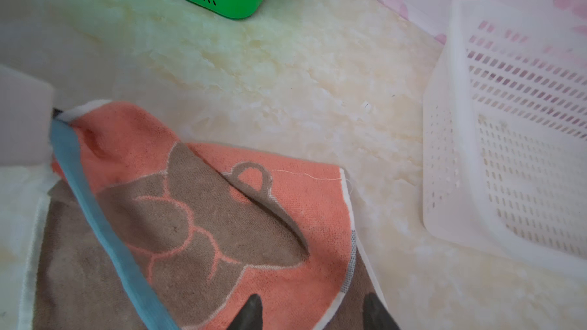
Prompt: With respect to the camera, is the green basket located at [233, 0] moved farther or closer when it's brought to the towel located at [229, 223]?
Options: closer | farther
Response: closer

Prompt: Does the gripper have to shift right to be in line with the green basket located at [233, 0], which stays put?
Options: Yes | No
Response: No

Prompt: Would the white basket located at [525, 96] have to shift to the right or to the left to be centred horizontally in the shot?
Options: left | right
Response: left

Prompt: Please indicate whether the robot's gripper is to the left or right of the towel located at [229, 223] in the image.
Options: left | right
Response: right

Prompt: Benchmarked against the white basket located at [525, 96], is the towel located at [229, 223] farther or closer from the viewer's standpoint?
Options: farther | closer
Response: closer

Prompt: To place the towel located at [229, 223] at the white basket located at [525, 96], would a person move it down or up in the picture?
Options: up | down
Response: up

